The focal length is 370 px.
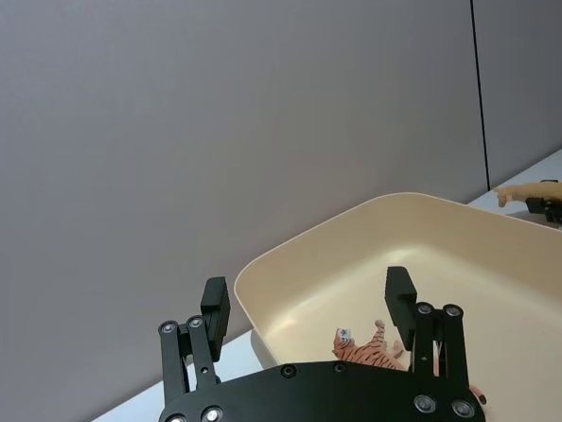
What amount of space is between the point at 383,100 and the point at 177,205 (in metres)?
0.268

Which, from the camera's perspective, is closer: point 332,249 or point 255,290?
point 255,290

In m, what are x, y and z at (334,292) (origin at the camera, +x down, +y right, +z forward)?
(0.091, 0.060, 0.413)

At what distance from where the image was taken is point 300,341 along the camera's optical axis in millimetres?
365

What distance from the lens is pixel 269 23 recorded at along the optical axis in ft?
1.172

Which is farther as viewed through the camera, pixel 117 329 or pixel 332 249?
pixel 332 249

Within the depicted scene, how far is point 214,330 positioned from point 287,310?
0.824ft

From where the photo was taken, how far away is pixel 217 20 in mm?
335

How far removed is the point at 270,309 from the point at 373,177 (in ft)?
0.679

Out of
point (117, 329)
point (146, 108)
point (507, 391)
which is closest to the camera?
point (507, 391)

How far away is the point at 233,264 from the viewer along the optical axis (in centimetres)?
40.8

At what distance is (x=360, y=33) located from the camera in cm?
40.5

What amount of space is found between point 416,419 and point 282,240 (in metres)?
0.328

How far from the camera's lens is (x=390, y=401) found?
0.110 meters

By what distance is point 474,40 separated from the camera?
19.04 inches

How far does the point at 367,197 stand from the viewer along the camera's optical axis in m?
0.468

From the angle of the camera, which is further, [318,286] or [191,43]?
[318,286]

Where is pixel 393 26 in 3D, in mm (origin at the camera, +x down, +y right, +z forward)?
(-209, 128, 422)

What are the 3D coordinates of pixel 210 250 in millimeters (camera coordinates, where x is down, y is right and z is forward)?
(41, -74, 392)

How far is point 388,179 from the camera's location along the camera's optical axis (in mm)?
476

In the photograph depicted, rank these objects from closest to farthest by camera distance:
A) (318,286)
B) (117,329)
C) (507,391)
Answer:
(507,391)
(117,329)
(318,286)

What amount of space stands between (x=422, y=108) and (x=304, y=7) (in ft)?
0.659

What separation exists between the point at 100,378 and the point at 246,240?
20.2cm
